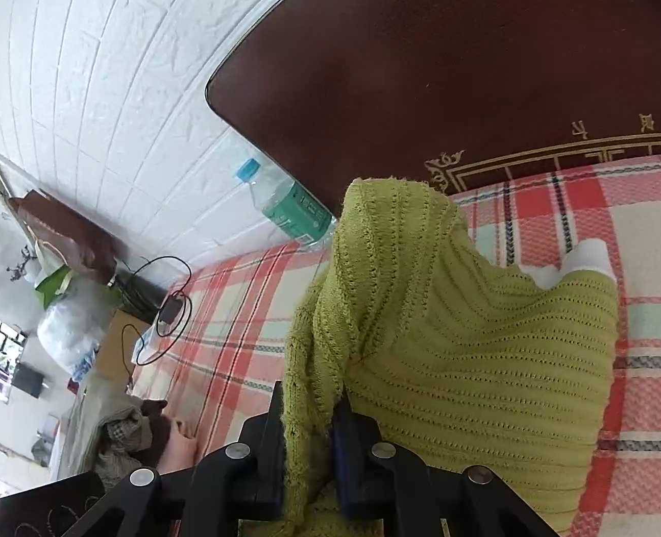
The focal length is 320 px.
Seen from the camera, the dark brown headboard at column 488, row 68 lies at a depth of 7.5 in.
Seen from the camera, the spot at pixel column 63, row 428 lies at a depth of 50.1 in.
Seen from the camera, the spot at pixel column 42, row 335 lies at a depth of 34.1 in.
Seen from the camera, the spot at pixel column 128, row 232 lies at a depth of 28.7 in.
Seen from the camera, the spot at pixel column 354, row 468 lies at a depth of 2.7 in.
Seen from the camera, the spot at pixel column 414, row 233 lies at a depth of 4.6 in.
